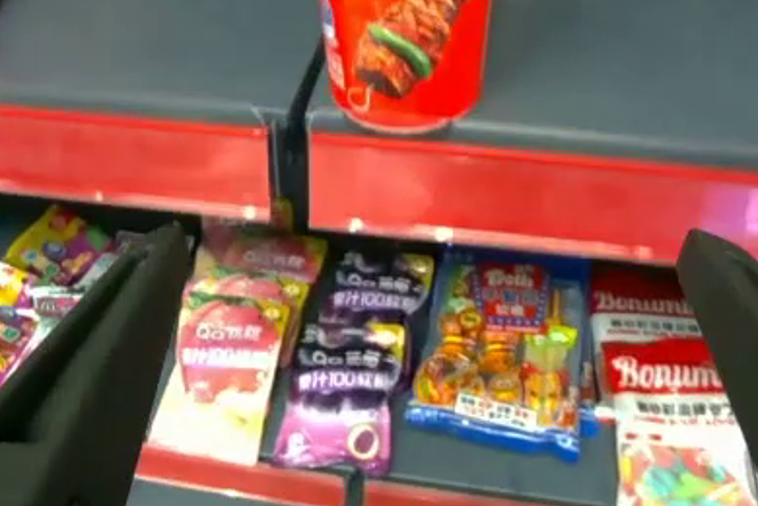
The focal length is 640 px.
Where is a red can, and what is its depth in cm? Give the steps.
Position in the image: (401, 14)
Opposite edges: (327, 25), (486, 25)
Apparent span = 486 - 327 = 159 px
True span ≈ 5.9 cm
Distance = focal length · true span / apparent span = 640 · 5.9 / 159 = 23.7 cm
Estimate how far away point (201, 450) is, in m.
0.604
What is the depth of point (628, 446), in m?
0.578
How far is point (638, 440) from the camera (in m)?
0.576
